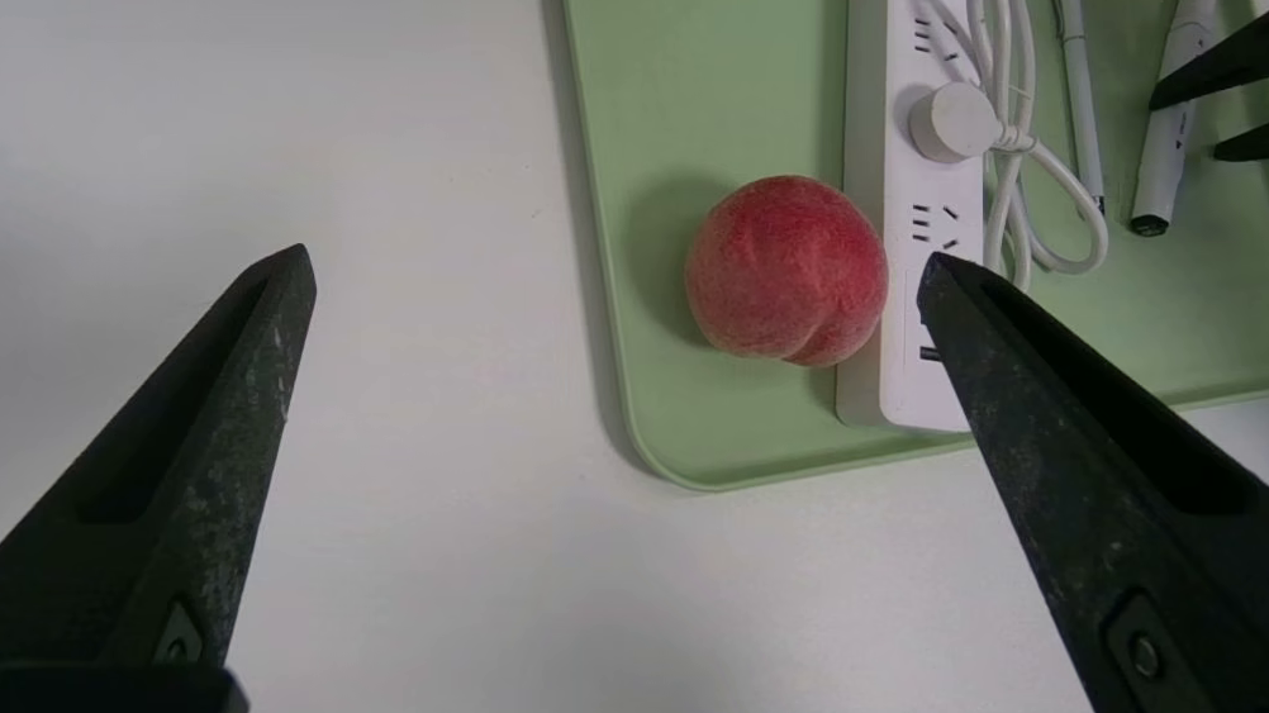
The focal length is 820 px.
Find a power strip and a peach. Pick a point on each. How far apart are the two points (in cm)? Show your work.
Power strip: at (915, 194), depth ~ 33.4 cm
Peach: at (785, 257), depth ~ 27.4 cm
Gap in the image plane ~ 7.6 cm
Depth gap = 33.4 - 27.4 = 6.0 cm
Distance = sqrt(gap in the image plane**2 + depth gap**2) = sqrt(7.6**2 + 6.0**2) = 9.7 cm
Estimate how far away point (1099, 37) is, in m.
0.413
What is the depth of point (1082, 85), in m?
0.397
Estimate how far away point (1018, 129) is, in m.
0.339
